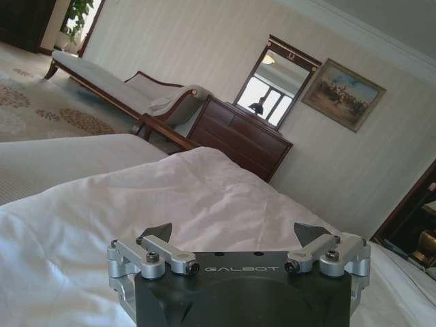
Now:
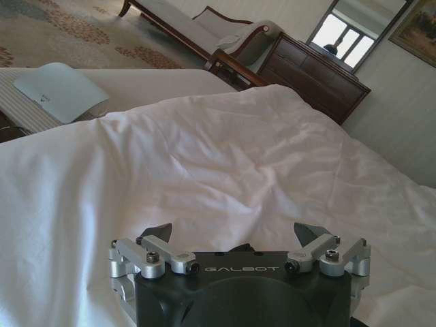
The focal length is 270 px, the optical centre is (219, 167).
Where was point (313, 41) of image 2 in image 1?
[239, 101]
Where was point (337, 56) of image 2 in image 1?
[262, 114]
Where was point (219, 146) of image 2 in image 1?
[120, 235]
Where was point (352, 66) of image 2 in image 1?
[275, 123]
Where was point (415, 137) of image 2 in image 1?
[336, 183]
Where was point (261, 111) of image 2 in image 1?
[180, 180]
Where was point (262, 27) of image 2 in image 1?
[191, 91]
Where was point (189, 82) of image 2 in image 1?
[110, 149]
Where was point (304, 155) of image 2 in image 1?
[224, 225]
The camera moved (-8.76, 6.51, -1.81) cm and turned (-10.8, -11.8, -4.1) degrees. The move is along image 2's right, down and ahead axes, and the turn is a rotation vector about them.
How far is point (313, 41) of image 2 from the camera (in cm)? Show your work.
Same point in image 1: (239, 101)
Lens distortion: small
With the camera's turn undone = (239, 101) rotated by (10.8, 11.8, 4.1) degrees = (307, 44)
Disparity in x = 307 - 313 = -6 px, too small to triangulate
Estimated depth ≈ 322.5 cm
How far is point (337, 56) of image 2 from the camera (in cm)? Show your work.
Same point in image 1: (262, 114)
Lens distortion: small
With the camera's turn undone = (262, 114) rotated by (10.8, 11.8, 4.1) degrees = (333, 59)
Disparity in x = 333 - 337 = -4 px, too small to triangulate
Estimated depth ≈ 318.3 cm
